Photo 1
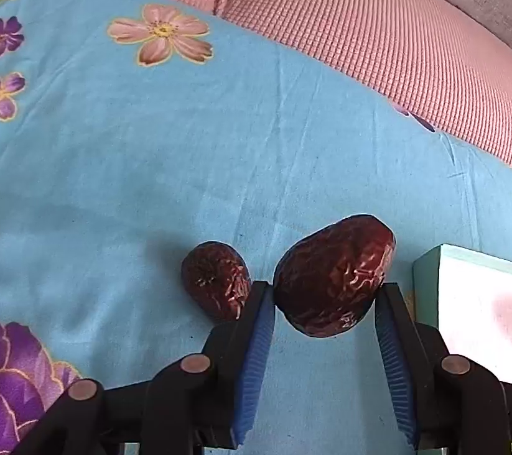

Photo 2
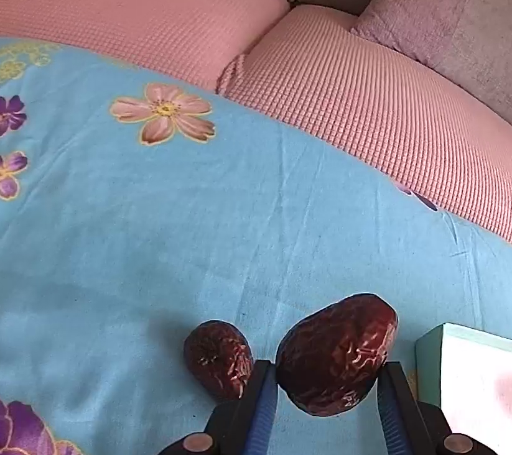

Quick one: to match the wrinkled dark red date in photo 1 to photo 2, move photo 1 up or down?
down
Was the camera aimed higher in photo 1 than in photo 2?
no
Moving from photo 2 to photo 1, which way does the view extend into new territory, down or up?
down
